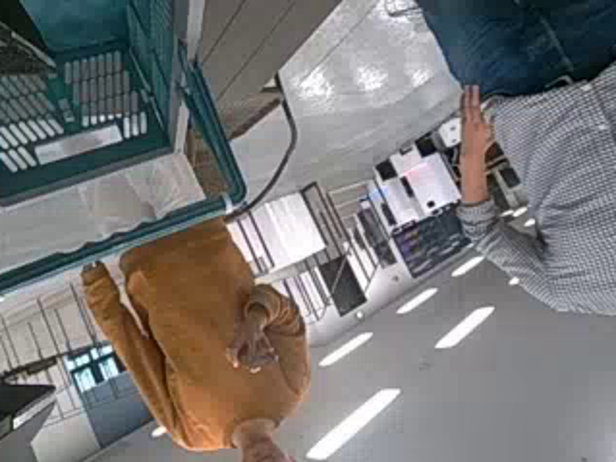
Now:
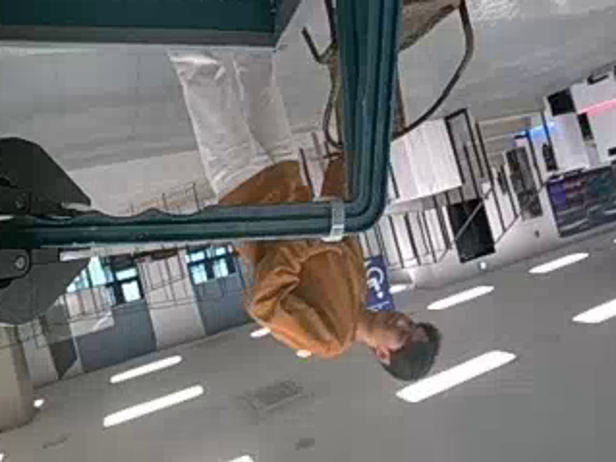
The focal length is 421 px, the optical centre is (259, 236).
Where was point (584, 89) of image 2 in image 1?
[399, 159]
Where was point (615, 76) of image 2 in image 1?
[417, 148]
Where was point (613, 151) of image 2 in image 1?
[430, 204]
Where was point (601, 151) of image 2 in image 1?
[423, 205]
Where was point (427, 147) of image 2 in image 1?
[290, 218]
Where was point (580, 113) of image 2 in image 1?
[401, 176]
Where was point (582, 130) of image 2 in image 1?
[405, 190]
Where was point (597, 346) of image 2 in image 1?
[457, 366]
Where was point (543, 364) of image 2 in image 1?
[422, 392]
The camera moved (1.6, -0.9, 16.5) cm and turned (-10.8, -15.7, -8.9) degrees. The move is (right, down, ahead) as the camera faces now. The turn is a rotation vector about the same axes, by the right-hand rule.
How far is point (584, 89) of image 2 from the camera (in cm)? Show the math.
Same point in image 1: (399, 159)
Lens distortion: small
Without the rotation = (399, 159) rotated by (10.8, 15.7, 8.9) degrees = (577, 92)
Parallax in x = 577 - 584 = -7 px, too small to triangulate
Estimated depth ≈ 499.5 cm
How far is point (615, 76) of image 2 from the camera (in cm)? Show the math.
Same point in image 1: (417, 148)
Lens distortion: small
Without the rotation = (417, 148) rotated by (10.8, 15.7, 8.9) degrees = (606, 80)
Parallax in x = 606 - 615 = -9 px, too small to triangulate
Estimated depth ≈ 476.1 cm
